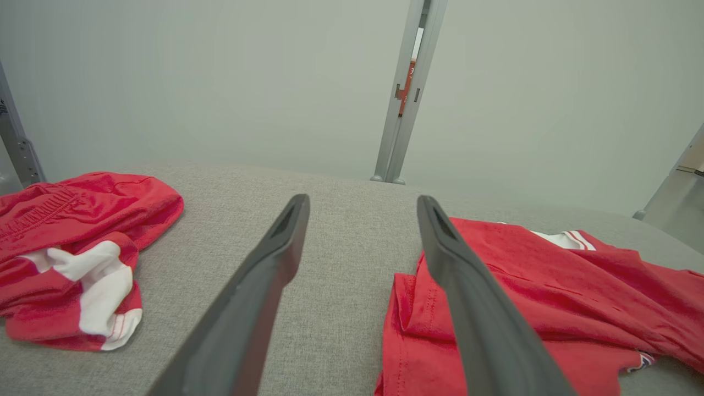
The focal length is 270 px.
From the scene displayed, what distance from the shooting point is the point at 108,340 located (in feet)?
0.563

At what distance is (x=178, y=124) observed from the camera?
699mm

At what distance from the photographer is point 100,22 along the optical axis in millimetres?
578

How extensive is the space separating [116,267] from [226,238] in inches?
3.63

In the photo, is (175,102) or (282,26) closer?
(282,26)

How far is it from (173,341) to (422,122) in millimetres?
692

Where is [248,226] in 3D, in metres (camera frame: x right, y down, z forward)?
(-0.116, 0.042, 0.302)

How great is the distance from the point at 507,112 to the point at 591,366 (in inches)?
26.91

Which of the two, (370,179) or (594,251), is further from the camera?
(370,179)

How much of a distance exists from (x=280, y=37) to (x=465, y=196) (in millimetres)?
538

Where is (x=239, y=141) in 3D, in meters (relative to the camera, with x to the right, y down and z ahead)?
(-0.305, -0.130, 0.731)

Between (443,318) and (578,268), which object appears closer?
(443,318)

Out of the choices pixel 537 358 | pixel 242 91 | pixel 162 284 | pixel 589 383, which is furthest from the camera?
pixel 242 91

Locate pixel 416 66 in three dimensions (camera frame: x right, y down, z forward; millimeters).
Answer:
(161, -303, 661)

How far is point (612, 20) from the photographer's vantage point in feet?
2.057

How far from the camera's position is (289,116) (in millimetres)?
706

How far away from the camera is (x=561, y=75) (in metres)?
0.685

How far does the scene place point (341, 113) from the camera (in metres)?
0.708

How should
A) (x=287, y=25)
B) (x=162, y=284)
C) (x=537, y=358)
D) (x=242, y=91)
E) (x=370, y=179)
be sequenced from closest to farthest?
(x=537, y=358), (x=162, y=284), (x=287, y=25), (x=242, y=91), (x=370, y=179)

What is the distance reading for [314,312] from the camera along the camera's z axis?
0.222 m

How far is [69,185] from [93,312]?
20.0 cm

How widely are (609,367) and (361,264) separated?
210 mm

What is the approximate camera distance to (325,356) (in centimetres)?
19.5
